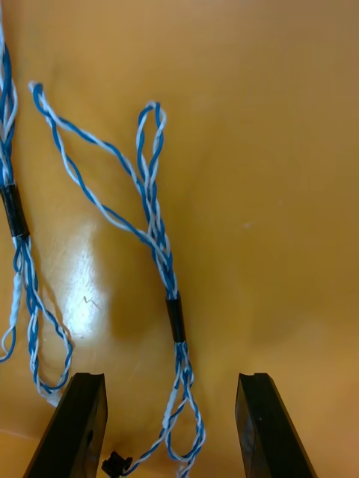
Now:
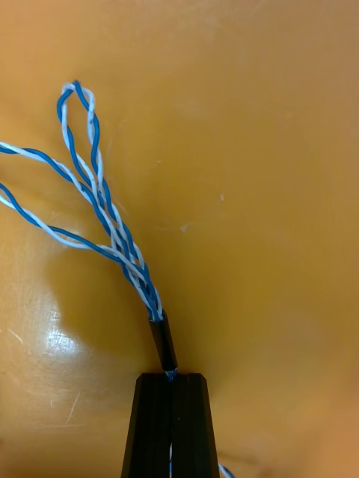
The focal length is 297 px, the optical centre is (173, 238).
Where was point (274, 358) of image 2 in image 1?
[308, 341]
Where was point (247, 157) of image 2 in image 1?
[304, 172]
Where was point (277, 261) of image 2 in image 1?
[320, 258]
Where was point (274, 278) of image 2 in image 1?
[316, 272]
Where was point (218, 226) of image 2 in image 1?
[274, 227]
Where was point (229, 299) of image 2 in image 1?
[276, 288]
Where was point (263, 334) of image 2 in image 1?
[302, 320]
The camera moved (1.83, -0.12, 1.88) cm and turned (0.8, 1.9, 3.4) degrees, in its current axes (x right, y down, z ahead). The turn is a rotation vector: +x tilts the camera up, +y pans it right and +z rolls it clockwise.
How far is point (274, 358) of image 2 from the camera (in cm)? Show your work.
Same point in image 1: (308, 341)
Lens distortion: small
Without the rotation = (308, 341) rotated by (-0.8, -1.9, -3.4) degrees = (303, 336)
Disparity in x = 303 - 274 = 29 px
Pixels from centre = 303 - 173 = 130 px
Depth = (focal length · move right - pixels from centre · move ahead) / disparity = (297 · 1.83 - 130 · 1.88) / 29 = (543.51 - 244.4) / 29 = 299.11 / 29 = 10.3 cm
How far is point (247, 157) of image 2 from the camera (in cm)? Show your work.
Same point in image 1: (304, 172)
Lens distortion: small
Without the rotation = (304, 172) rotated by (-0.8, -1.9, -3.4) degrees = (288, 170)
Disparity in x = 288 - 247 = 41 px
Pixels from centre = 288 - 173 = 115 px
Depth = (focal length · move right - pixels from centre · move ahead) / disparity = (297 · 1.83 - 115 · 1.88) / 41 = (543.51 - 216.2) / 41 = 327.31 / 41 = 8.0 cm
